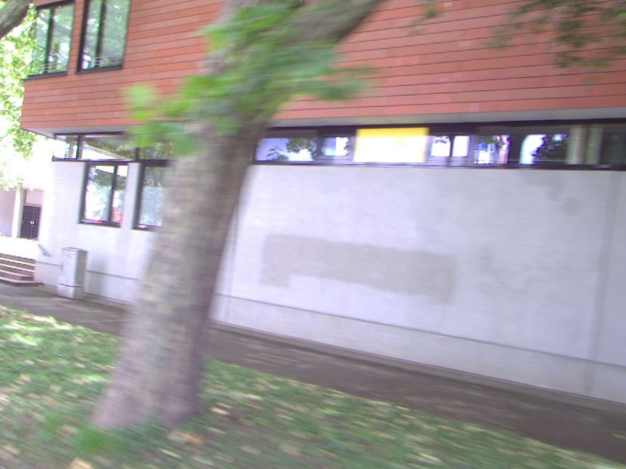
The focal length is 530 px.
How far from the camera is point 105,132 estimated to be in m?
13.0

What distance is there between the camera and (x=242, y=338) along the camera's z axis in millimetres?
9500

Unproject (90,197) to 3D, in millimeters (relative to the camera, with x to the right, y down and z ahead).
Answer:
(-5674, -919, 13190)

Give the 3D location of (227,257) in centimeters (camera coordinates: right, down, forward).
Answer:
(-55, 14, 335)

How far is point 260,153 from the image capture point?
3.47 meters

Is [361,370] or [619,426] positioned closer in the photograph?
[619,426]

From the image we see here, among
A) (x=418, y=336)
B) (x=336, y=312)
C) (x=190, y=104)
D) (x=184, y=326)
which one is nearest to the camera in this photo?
(x=190, y=104)

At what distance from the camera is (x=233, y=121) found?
10.7 ft

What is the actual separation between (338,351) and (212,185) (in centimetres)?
647

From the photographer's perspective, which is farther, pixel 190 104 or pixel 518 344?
pixel 518 344

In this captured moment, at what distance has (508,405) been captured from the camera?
674 centimetres

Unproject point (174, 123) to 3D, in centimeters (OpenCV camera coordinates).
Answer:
(-68, -52, 259)

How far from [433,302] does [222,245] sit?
6203mm

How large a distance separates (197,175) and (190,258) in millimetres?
500

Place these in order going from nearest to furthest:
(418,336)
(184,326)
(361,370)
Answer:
(184,326) < (361,370) < (418,336)

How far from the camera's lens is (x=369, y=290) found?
940 centimetres

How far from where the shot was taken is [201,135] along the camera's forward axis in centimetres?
327

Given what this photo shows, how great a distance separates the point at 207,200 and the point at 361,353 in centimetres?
649

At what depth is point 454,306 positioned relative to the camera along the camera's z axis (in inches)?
343

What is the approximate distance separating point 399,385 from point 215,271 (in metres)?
4.58

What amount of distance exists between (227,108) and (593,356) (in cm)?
709

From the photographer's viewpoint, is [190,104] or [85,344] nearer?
[190,104]

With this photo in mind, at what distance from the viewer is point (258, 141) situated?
3.45 meters
